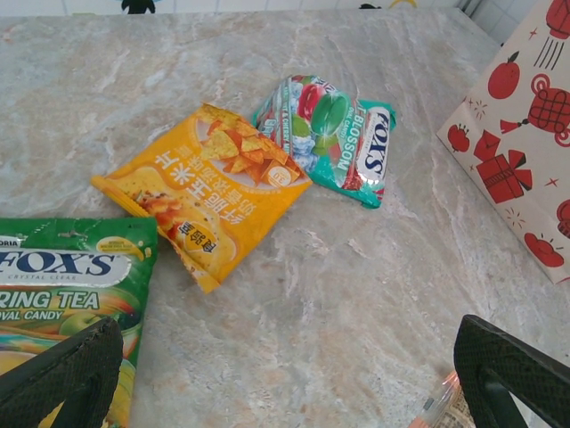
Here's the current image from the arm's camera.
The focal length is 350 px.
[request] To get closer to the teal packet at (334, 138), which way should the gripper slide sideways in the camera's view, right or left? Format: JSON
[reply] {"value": "right"}
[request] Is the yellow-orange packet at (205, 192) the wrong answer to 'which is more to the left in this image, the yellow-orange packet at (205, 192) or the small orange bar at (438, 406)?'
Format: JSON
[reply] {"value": "no"}
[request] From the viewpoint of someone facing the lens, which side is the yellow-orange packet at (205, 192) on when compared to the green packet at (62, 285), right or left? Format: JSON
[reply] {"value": "left"}
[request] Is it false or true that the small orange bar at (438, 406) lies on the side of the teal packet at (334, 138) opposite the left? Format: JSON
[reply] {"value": "true"}
